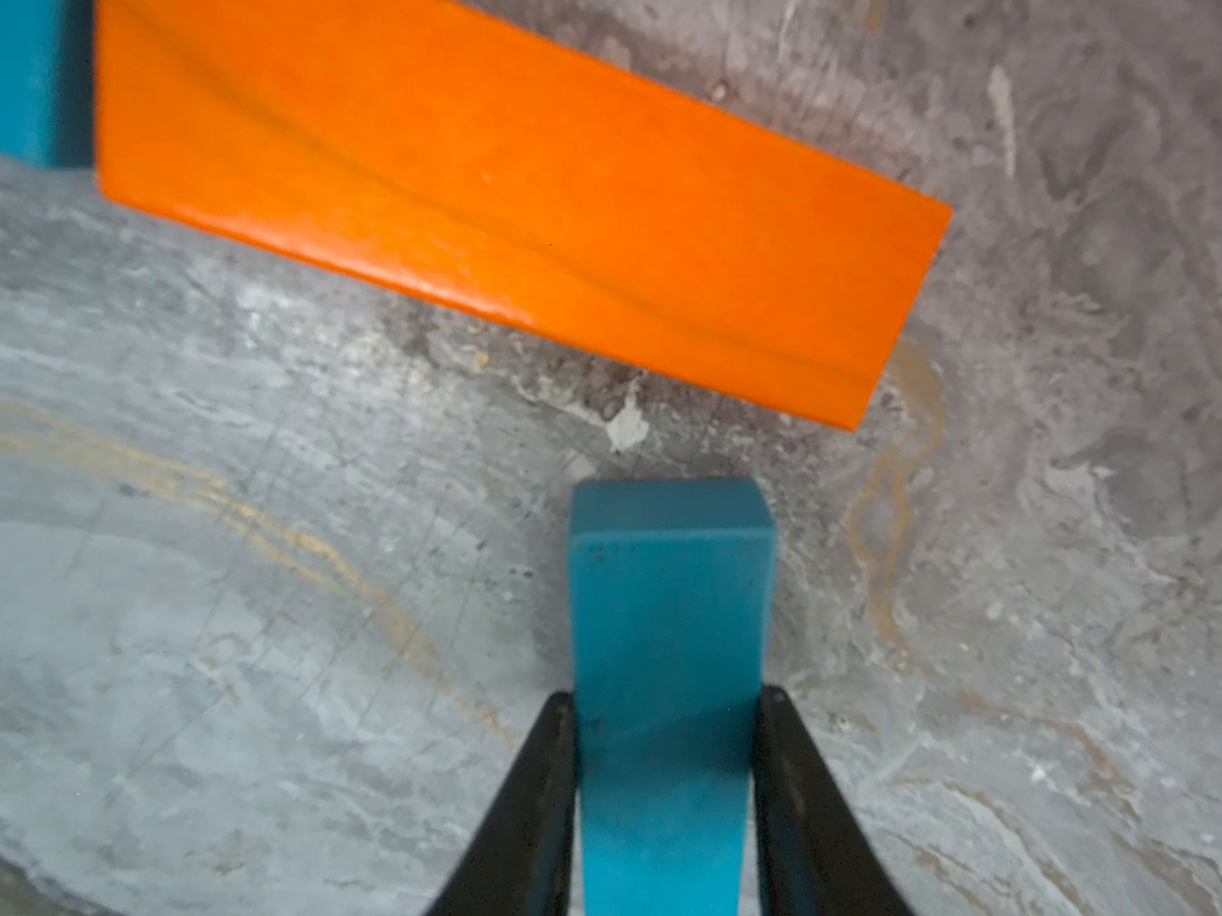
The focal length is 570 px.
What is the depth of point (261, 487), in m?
0.092
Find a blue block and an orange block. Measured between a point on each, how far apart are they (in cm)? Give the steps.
Blue block: pixel (671, 546), depth ≈ 7.4 cm
Orange block: pixel (325, 115), depth ≈ 6.0 cm
Difference in the image plane ≈ 5.8 cm
Depth difference = 7.4 − 6.0 = 1.4 cm
Straight-line distance = √(difference in the image plane² + depth difference²) = √(5.8² + 1.4²) = 6.0 cm
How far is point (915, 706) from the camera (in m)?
0.105
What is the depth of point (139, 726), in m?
0.110
